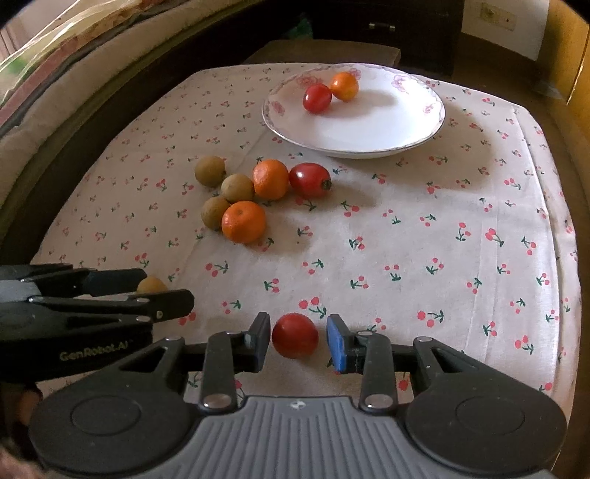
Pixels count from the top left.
Should a rope on the white plate near (396, 112) be pulled rightwards to centre it in the frame?
No
After a quarter turn clockwise of the image, which of the red tomato near (295, 336) or the orange near (244, 218) lies closer to the left edge?
The red tomato
Would someone who claims the cherry-print cloth near (449, 240) lies left of the image centre be mistaken?
Yes
A laser rangefinder at the camera fires one pulse that strikes both the red tomato near (295, 336) and the orange near (244, 218). Does the reflection off the red tomato near (295, 336) come back later?
No
